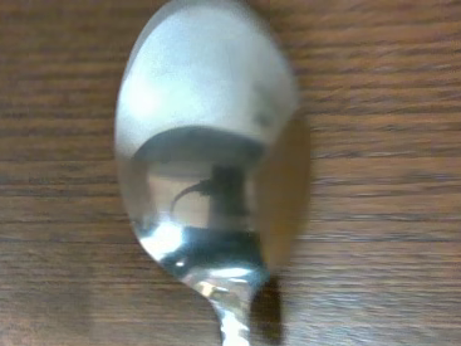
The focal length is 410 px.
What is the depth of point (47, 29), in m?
0.098
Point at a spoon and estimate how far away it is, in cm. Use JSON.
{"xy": [210, 127], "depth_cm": 8.5}
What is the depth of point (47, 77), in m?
0.100
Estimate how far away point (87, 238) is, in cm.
10.7
